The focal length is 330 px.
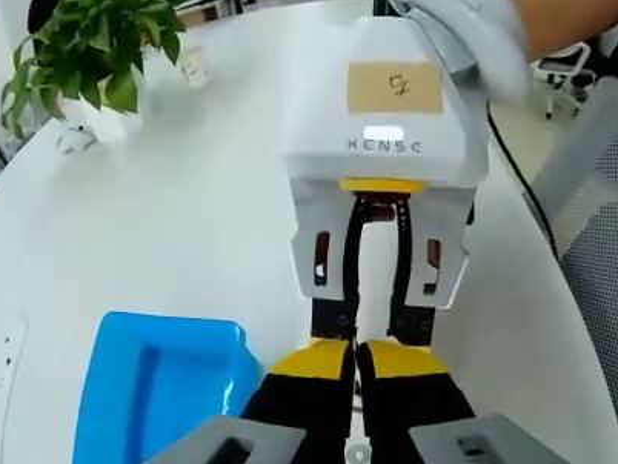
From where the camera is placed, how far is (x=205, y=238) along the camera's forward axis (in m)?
0.324

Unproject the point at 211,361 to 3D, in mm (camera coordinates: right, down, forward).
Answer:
(-77, 100, 229)

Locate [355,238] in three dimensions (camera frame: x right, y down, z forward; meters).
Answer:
(0.023, 0.003, 0.156)

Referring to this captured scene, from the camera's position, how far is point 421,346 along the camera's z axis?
149 millimetres

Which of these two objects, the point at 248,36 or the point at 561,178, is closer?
the point at 561,178

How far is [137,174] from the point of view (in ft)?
1.428

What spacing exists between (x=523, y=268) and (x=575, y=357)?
0.094 metres

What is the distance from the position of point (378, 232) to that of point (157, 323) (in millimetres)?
203

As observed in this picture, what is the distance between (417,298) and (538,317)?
0.143 m

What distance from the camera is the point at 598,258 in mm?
214

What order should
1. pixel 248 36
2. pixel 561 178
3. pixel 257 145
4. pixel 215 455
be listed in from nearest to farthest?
1. pixel 215 455
2. pixel 561 178
3. pixel 257 145
4. pixel 248 36

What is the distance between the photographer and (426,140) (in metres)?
0.073

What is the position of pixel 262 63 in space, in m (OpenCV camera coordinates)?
(-0.120, -0.387, 0.682)

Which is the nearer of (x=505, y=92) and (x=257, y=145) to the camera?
(x=505, y=92)

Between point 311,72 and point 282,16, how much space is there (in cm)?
134.3

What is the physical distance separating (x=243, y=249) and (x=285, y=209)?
0.062 metres

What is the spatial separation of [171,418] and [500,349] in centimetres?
24.9

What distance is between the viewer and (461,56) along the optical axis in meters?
0.073

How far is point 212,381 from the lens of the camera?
22.0cm

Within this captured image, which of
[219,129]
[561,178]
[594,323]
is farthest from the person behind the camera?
[219,129]

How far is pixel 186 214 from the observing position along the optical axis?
13.95 inches

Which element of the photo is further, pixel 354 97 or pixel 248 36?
pixel 248 36

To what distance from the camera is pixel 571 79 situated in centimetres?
153.3
